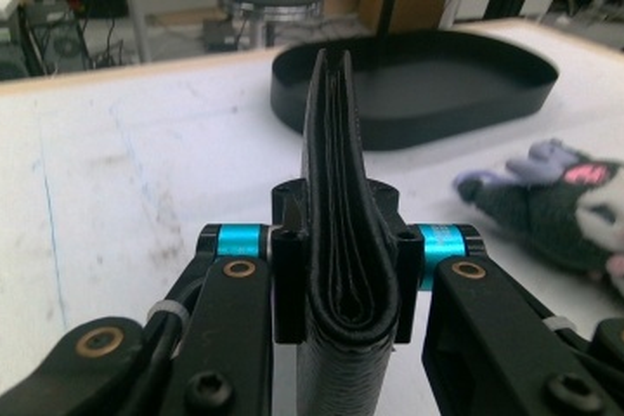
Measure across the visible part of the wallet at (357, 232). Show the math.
Real size ≈ 1.8 cm
Endpoints: (309, 232), (391, 233)
Apparent size = sqrt((391 - 309)^2 + (233 - 232)^2) = 82 px
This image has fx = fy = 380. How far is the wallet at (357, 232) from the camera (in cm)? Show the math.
Distance from the camera = focal length * real size / apparent size = 380 * 1.8 / 82 = 8.3 cm
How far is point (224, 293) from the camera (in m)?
0.069
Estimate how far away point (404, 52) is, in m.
0.423
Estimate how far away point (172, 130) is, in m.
0.291
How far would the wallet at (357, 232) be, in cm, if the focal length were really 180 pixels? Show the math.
Distance from the camera = focal length * real size / apparent size = 180 * 1.8 / 82 = 4.0 cm
